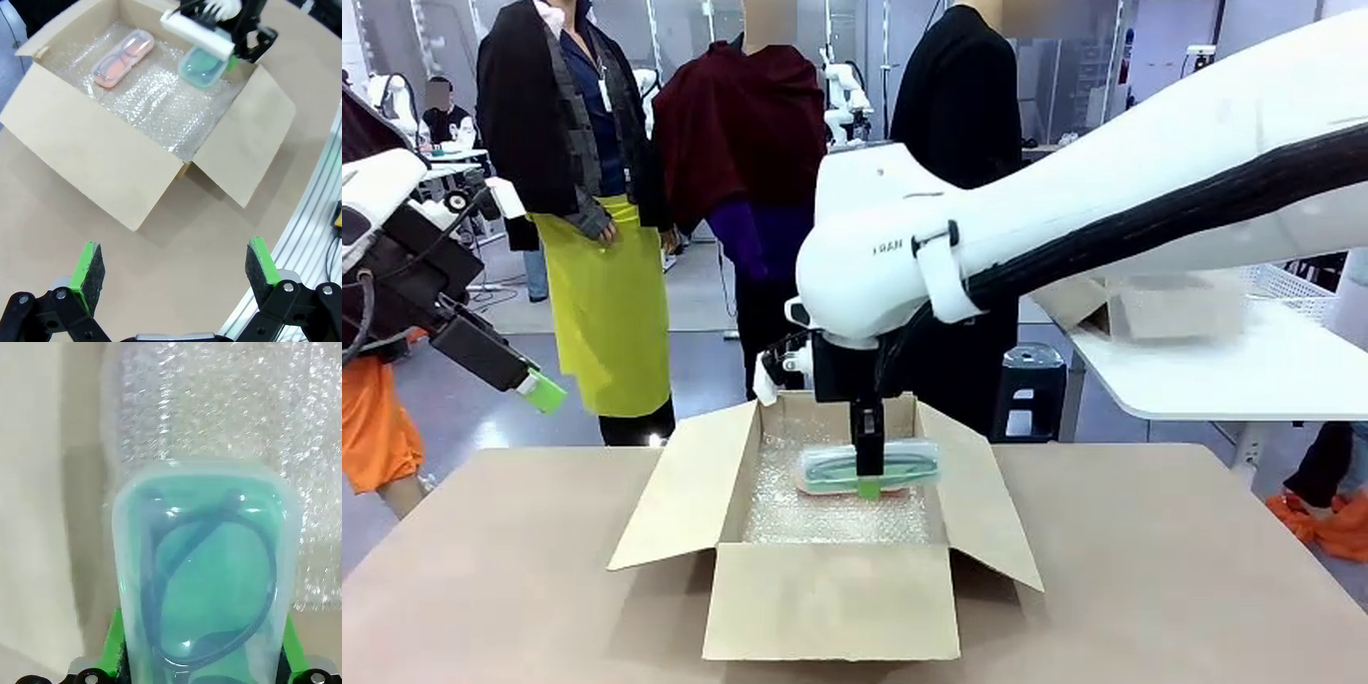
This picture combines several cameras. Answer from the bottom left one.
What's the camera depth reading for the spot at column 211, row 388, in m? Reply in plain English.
Close to 0.247 metres.
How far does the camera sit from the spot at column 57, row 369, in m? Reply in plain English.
Maybe 0.150 metres.
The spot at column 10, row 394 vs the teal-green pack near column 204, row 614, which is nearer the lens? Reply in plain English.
The teal-green pack near column 204, row 614, by the look of it.
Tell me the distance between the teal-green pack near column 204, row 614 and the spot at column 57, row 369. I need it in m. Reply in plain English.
That's roughly 0.123 metres.
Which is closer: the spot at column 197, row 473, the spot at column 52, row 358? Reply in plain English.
The spot at column 197, row 473 is the nearer one.
